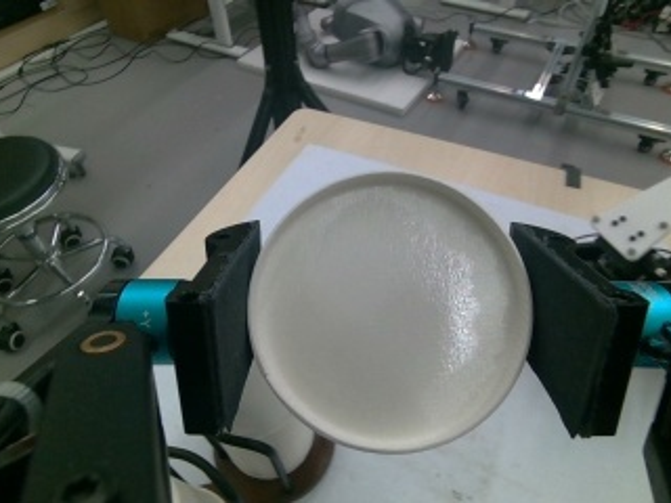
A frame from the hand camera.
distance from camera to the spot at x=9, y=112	78.1 inches
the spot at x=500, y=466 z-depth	15.3 inches
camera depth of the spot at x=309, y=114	30.5 inches
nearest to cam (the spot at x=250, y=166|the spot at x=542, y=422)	the spot at x=542, y=422
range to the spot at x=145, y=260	55.0 inches
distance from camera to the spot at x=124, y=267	54.0 inches
